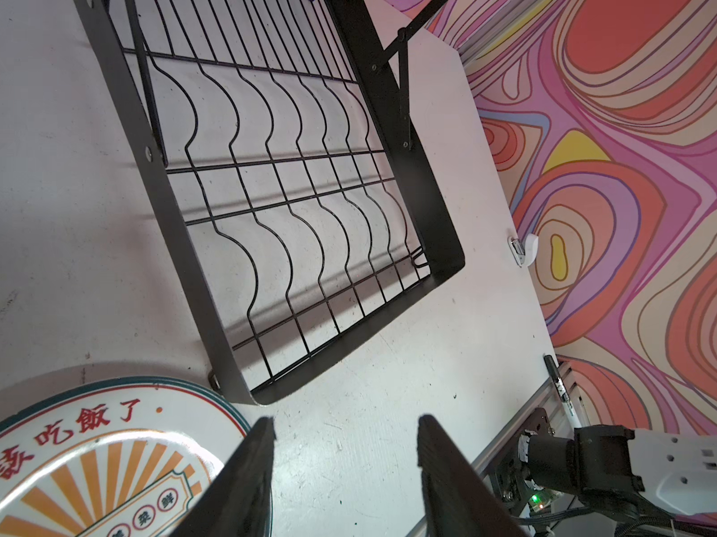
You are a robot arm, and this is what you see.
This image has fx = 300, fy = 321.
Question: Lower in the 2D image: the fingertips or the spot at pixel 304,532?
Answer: The spot at pixel 304,532

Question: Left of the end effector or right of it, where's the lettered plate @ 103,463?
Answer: Left

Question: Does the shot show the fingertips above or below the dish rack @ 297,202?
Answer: Below

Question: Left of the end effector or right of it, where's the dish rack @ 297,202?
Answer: Left

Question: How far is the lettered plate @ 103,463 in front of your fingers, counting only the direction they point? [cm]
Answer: 4.6 cm

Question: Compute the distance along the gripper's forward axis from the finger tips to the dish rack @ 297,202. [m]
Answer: 0.218 m

